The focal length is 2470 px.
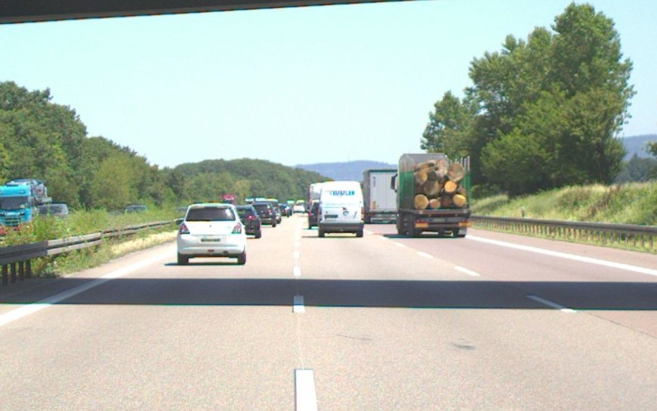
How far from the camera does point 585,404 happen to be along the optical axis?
745 inches

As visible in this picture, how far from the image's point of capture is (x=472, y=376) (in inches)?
859

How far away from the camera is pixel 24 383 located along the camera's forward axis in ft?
67.6

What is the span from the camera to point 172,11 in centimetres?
4687

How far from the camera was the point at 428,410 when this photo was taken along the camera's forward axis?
713 inches

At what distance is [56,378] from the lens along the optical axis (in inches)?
851

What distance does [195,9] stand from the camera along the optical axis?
46333mm

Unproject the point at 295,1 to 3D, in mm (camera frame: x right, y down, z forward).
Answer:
(-607, -3740, 45619)

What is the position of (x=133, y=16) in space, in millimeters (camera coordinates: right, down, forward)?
(-3721, -3593, 47143)

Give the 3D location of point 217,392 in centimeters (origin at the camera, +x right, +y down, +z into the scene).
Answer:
(-89, 149, 1975)

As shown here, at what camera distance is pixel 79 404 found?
1882cm

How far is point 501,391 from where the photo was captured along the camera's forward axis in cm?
2020
